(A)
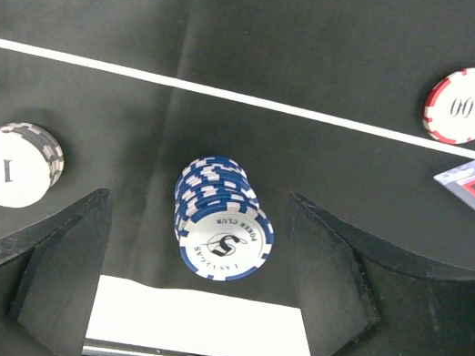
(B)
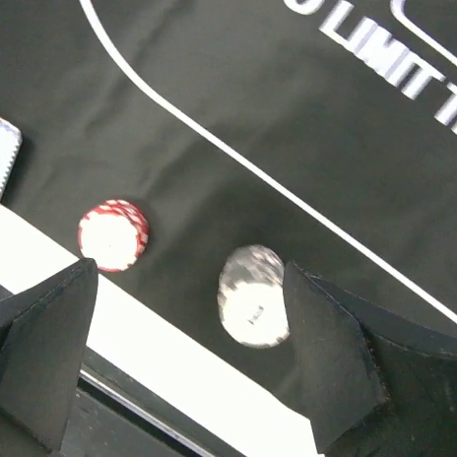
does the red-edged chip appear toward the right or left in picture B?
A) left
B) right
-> A)
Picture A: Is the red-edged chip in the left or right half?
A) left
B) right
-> B)
